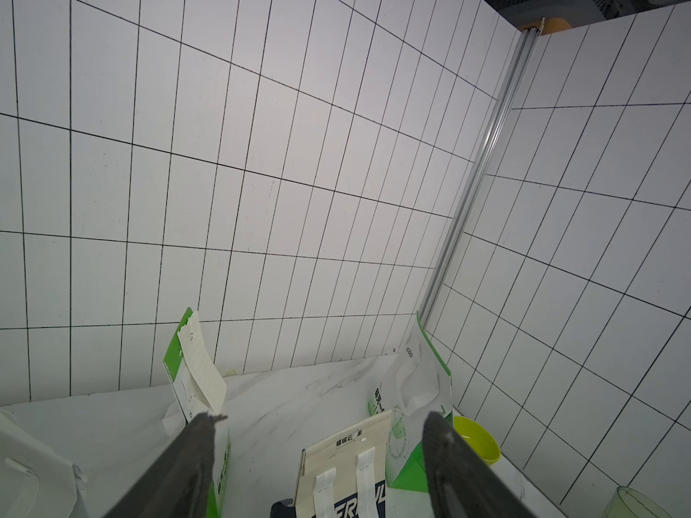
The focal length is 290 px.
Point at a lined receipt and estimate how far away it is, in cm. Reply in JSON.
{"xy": [206, 376], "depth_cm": 42.8}
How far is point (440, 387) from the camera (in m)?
0.52
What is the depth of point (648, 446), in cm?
55.5
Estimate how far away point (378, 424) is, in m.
0.33
